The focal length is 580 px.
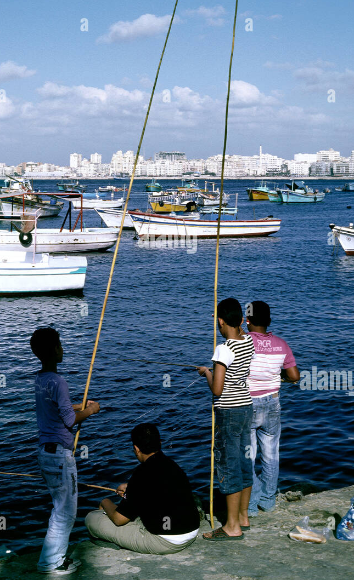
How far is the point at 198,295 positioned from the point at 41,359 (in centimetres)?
2026

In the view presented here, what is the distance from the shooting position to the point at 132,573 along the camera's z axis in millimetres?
4581

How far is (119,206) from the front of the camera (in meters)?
61.4

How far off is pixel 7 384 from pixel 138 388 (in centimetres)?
298

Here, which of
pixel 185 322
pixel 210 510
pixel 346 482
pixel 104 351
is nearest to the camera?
pixel 210 510

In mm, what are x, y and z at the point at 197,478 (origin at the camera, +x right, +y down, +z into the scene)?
(293, 2734, 8534)

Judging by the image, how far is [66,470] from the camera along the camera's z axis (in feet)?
15.7

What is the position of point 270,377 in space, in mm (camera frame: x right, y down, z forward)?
(894, 840, 5613)

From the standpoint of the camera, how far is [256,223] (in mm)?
49850

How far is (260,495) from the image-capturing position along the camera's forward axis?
6.01 m

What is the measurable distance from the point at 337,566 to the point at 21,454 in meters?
6.16

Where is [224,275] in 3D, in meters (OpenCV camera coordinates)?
(2.53, -0.80, 31.04)

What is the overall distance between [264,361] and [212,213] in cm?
6049

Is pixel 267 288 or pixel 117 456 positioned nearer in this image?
pixel 117 456

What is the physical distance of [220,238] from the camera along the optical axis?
49.6 metres

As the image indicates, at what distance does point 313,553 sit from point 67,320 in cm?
1569

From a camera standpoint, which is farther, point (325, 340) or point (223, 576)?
point (325, 340)

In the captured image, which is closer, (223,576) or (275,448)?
(223,576)

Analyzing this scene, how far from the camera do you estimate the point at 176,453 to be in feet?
31.5

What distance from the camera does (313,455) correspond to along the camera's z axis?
943 cm

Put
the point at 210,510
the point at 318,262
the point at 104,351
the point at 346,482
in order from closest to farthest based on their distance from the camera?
the point at 210,510 → the point at 346,482 → the point at 104,351 → the point at 318,262

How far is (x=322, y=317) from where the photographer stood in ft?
66.8

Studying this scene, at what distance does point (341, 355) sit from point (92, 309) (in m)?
10.1
